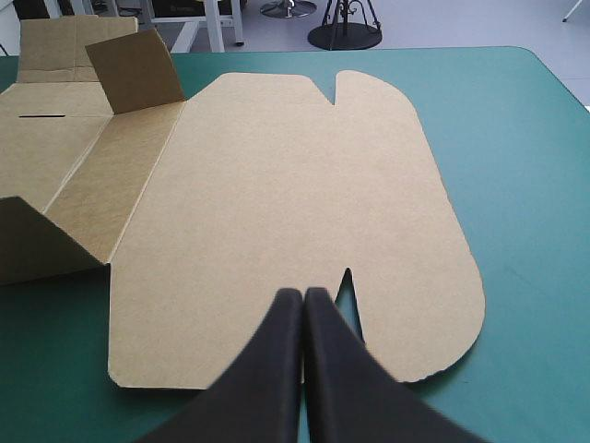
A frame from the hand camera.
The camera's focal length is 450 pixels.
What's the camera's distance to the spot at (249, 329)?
about 10.9 in
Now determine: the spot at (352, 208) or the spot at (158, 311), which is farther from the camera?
the spot at (352, 208)
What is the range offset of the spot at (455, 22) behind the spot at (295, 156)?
about 95.1 in
